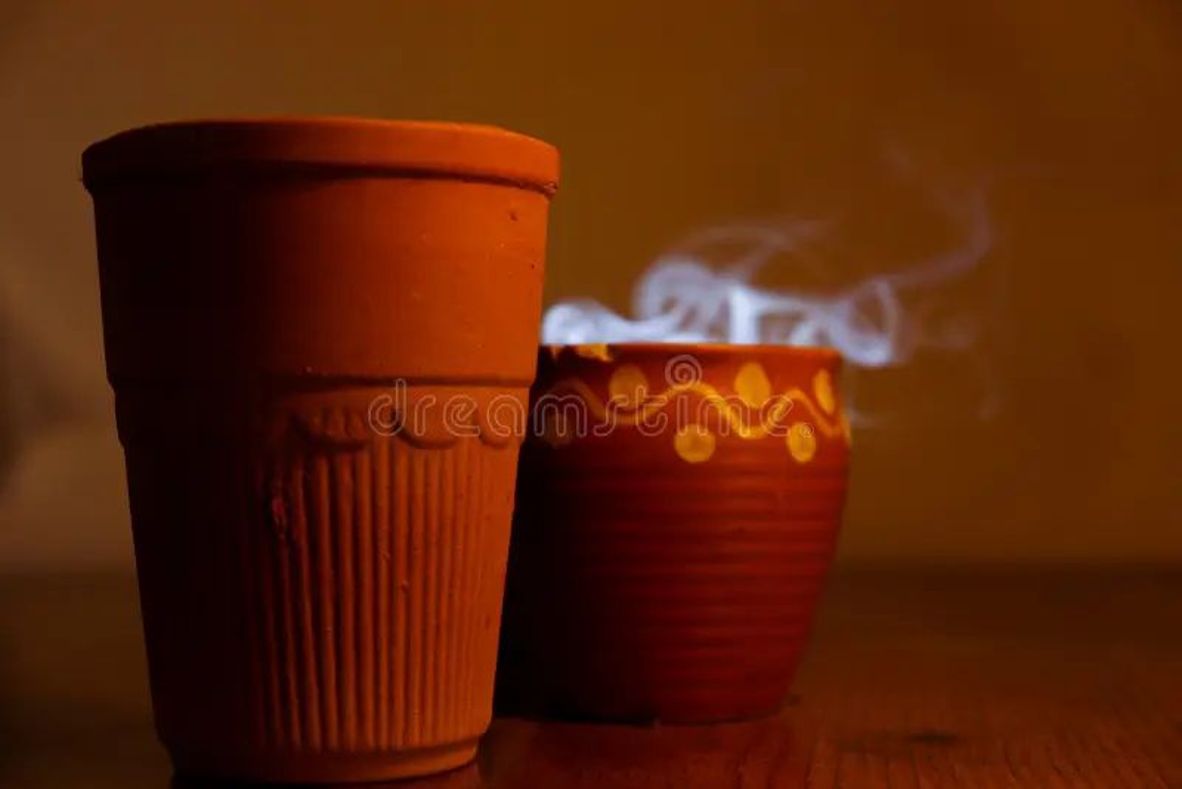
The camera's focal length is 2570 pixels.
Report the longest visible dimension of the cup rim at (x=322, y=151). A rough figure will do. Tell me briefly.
8 cm, roughly.
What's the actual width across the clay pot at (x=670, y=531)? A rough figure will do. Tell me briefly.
Probably around 8 cm.
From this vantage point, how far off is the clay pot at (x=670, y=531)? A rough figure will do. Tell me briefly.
About 48 cm.
